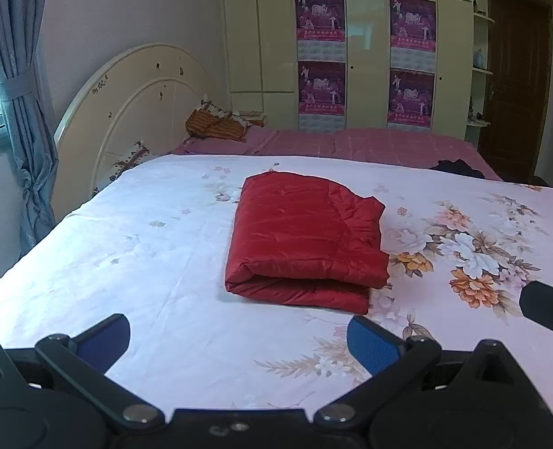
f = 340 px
Looking at this photo, what's the depth of the spot at pixel [410, 7] (m)? Return JSON.
=> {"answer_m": 2.04}
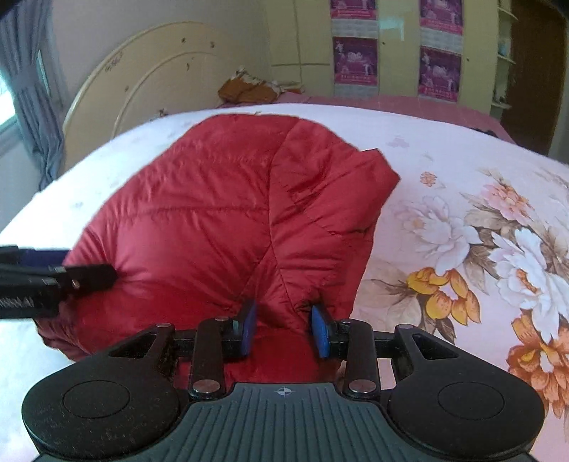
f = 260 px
Looking at this photo, what's the depth of the spot at pixel [382, 185] (m)? Return JSON.
=> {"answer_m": 0.17}
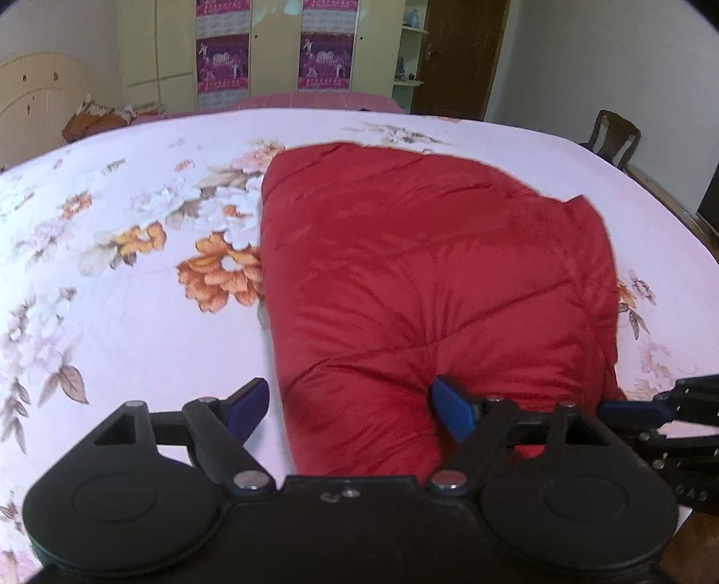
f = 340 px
Looking at this photo, what's the depth of the spot at pixel [494, 390] (m)? Return JSON.
=> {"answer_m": 0.14}
